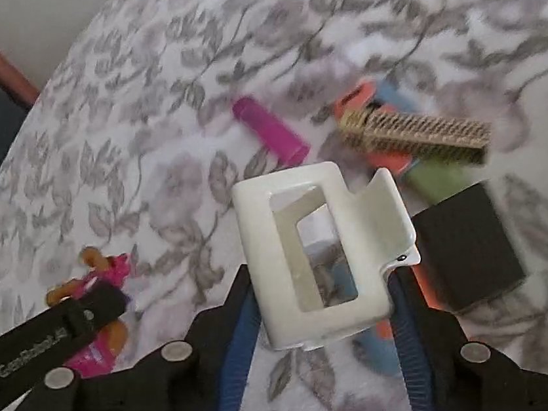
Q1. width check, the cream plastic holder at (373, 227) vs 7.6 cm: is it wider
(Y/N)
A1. N

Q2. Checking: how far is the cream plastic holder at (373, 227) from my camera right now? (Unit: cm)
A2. 11.5 cm

